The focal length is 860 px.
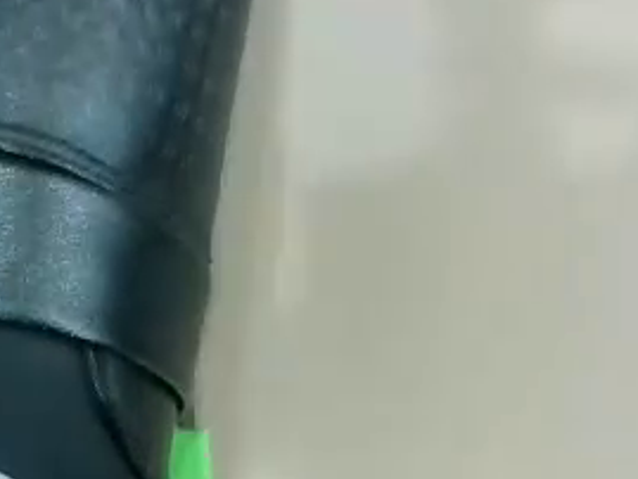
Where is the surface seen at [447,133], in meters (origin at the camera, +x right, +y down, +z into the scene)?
(0.028, -0.023, 0.187)

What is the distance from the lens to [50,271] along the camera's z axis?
10.4cm

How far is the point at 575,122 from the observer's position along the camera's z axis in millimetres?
184

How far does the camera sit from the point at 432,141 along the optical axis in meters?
0.19

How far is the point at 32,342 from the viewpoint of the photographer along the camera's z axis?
0.10 metres

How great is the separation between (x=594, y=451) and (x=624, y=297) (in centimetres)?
4.0

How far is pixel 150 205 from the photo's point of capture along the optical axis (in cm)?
11.7

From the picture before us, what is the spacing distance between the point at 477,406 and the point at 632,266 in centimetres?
4.9

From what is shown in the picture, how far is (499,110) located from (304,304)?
62mm

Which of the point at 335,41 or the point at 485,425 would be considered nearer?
the point at 335,41

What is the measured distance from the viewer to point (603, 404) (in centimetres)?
20.1

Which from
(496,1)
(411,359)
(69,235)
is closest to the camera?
(69,235)

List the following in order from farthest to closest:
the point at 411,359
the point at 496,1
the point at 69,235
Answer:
the point at 411,359, the point at 496,1, the point at 69,235

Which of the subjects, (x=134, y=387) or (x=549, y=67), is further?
(x=549, y=67)

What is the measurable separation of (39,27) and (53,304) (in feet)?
0.12

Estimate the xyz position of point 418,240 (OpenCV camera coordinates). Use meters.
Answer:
(0.023, 0.000, 0.193)

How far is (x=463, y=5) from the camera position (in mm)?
179

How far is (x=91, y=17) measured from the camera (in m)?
0.11

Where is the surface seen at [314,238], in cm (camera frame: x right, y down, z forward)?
(-0.1, 0.0, 19.5)

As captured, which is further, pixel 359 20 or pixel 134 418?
pixel 359 20

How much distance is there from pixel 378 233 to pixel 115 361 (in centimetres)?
9.4

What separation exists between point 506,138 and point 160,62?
9.2 centimetres

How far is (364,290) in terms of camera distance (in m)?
0.20
